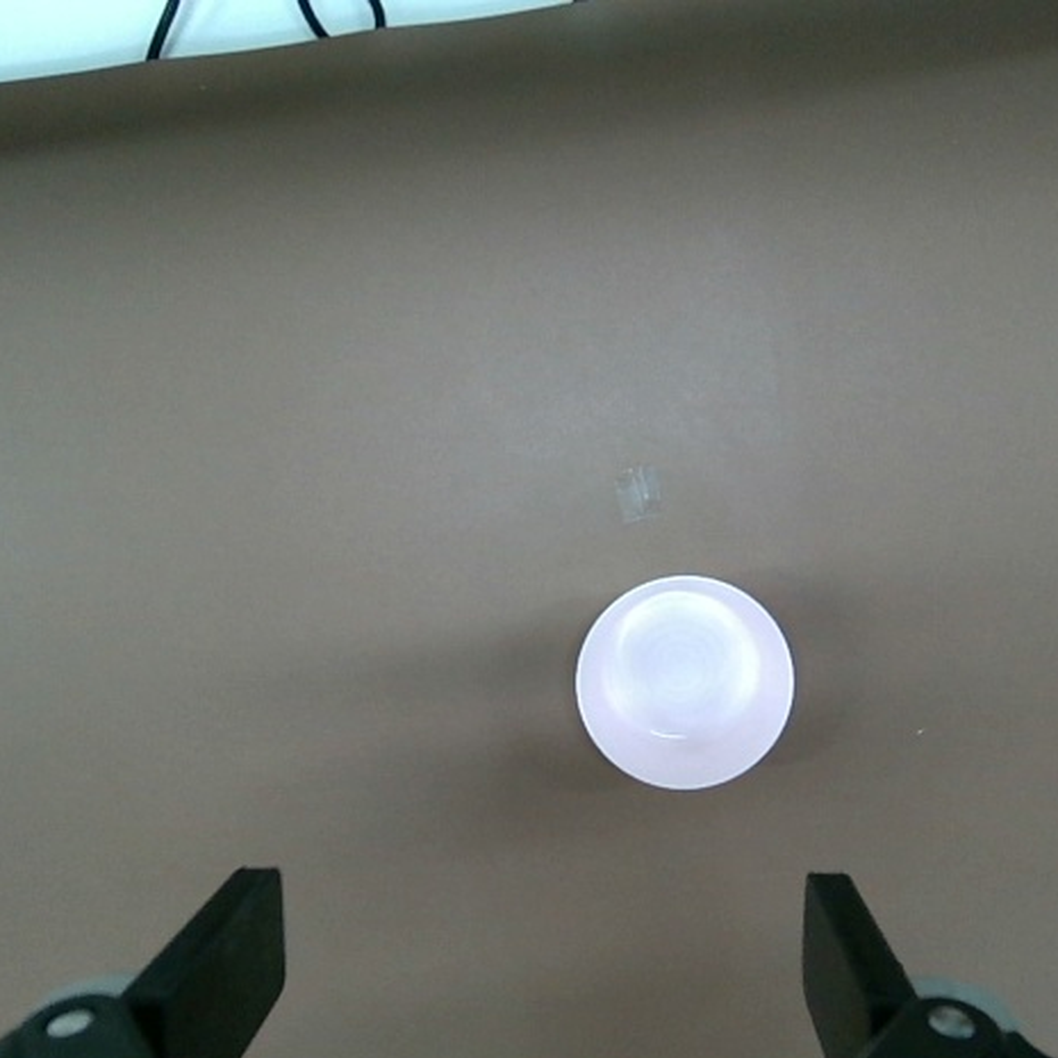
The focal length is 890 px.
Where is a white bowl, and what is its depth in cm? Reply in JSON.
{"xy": [683, 670], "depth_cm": 52.8}
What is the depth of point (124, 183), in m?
0.515
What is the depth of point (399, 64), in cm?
50.7
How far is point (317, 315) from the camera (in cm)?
51.6
